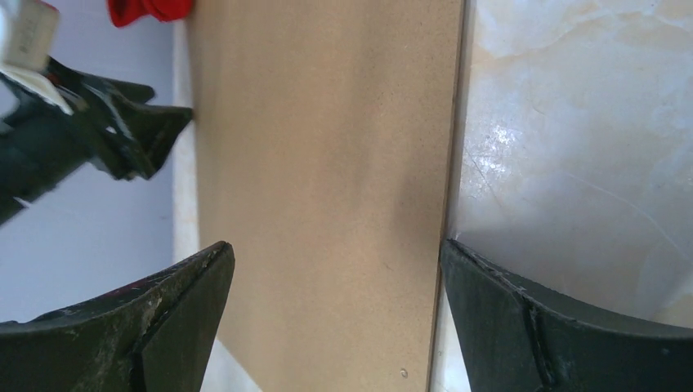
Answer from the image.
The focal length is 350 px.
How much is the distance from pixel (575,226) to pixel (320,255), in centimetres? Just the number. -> 14.1
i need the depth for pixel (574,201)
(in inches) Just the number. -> 4.3
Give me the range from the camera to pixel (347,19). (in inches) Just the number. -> 6.8
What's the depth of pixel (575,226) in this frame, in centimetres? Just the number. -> 11.1
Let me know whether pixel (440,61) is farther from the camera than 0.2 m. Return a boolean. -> false
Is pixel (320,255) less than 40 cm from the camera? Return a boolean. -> true
